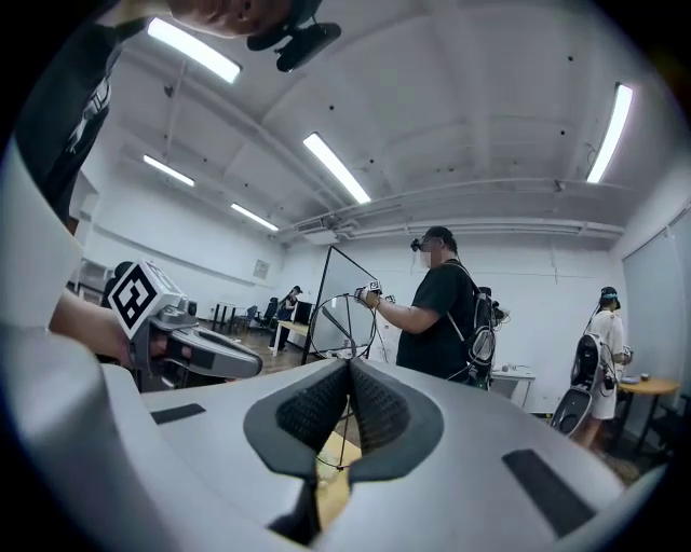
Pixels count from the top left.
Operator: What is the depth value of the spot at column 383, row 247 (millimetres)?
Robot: 3689 millimetres
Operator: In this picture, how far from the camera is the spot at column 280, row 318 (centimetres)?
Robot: 380.6 centimetres
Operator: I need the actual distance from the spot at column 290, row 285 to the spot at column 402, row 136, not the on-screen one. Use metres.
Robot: 4.857 metres
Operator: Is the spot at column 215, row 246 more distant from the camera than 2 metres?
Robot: yes
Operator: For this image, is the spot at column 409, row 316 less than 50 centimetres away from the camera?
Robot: no
